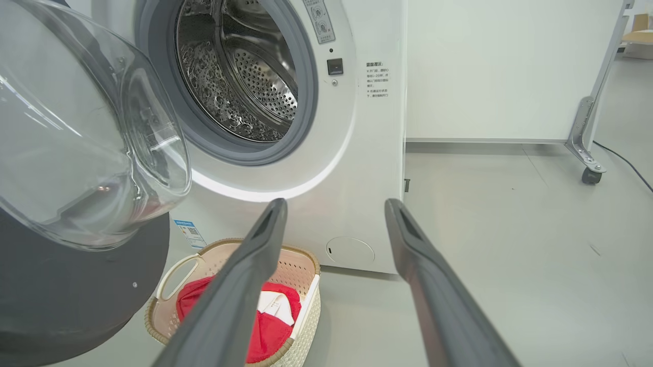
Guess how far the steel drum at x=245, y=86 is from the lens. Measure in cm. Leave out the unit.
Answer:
75.4
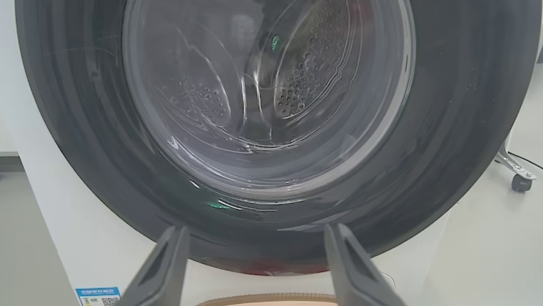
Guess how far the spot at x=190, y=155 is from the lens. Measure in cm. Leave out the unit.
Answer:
44.5
